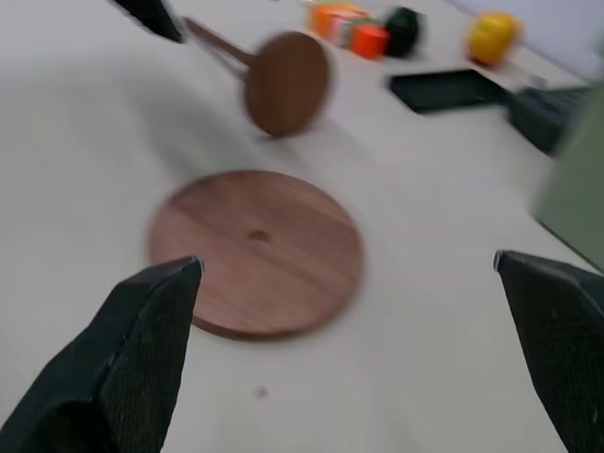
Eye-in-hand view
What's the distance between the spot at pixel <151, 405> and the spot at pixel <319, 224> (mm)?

244 mm

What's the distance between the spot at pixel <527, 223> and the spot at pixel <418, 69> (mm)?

280 mm

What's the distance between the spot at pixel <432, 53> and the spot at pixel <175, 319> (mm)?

620 mm

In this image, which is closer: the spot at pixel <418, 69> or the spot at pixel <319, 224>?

The spot at pixel <319, 224>

